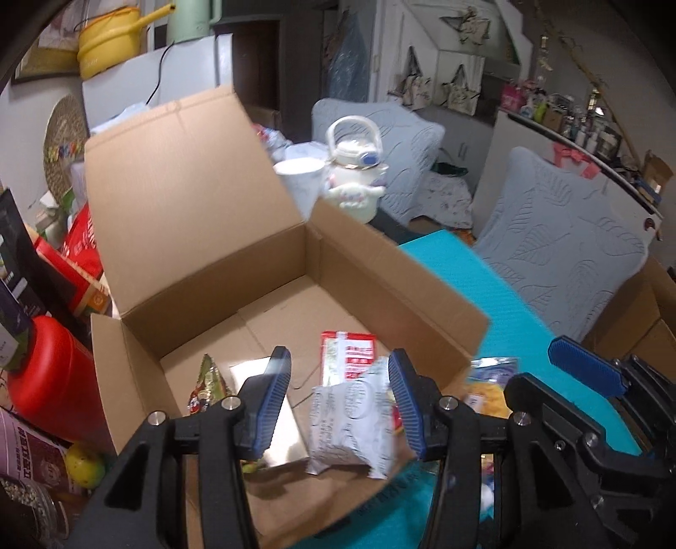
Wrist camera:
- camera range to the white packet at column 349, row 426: 0.155m
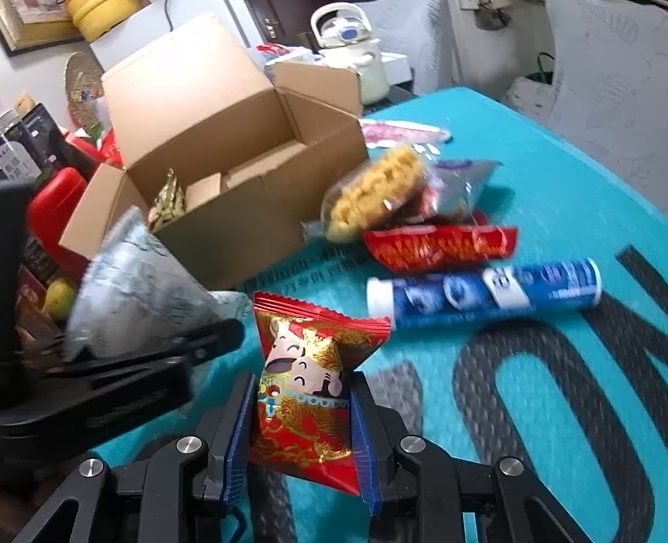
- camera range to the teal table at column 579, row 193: 0.230m
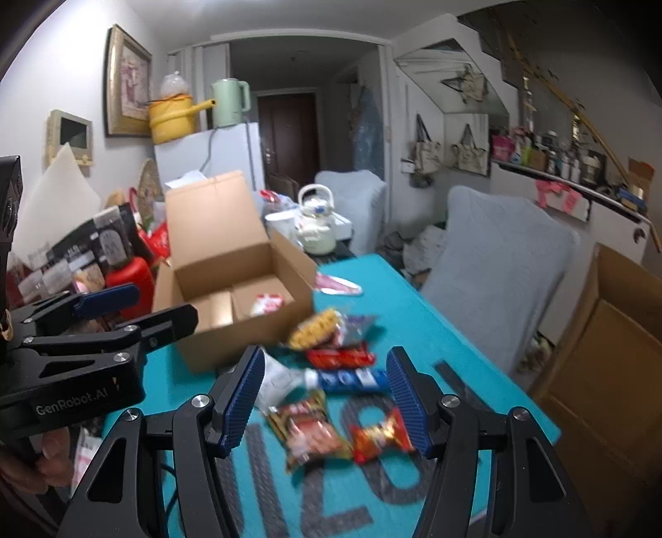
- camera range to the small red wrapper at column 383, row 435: 0.235m
